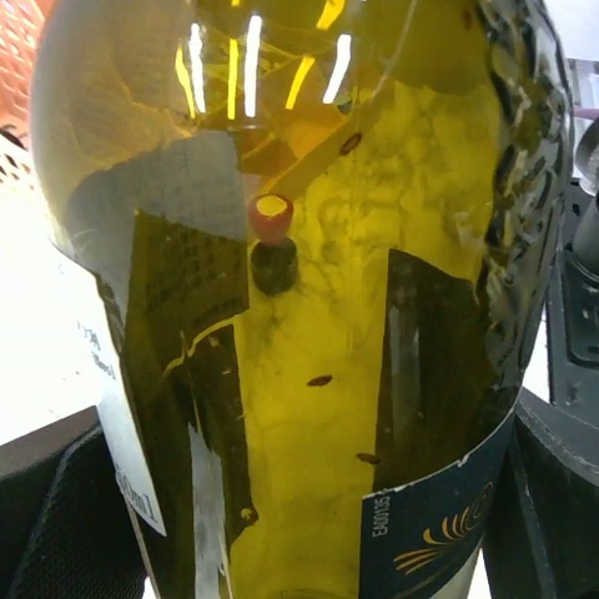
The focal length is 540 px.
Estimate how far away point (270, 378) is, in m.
0.067
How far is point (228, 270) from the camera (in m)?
0.063
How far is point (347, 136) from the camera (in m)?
0.062
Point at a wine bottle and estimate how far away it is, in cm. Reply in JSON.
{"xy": [305, 152], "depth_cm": 6.2}
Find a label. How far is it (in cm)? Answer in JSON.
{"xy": [76, 280], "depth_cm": 6.5}
